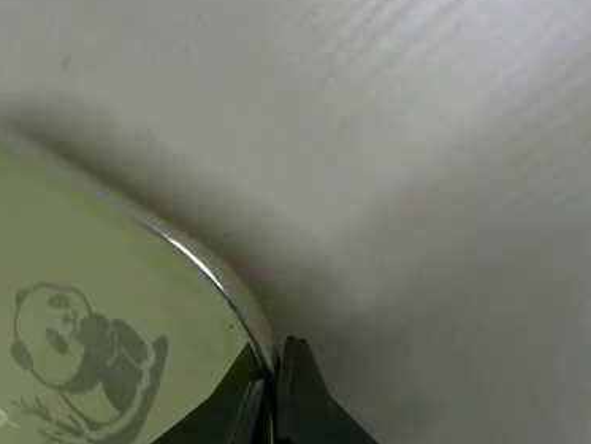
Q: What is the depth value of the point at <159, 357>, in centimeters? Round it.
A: About 16 cm.
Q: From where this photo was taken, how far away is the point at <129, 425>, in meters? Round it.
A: Depth: 0.17 m.
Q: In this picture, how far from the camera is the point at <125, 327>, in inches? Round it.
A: Roughly 6 in.
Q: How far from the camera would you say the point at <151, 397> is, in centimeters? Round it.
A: Maybe 16 cm.
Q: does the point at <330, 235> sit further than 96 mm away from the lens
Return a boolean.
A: True
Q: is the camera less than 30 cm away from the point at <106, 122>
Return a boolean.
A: True
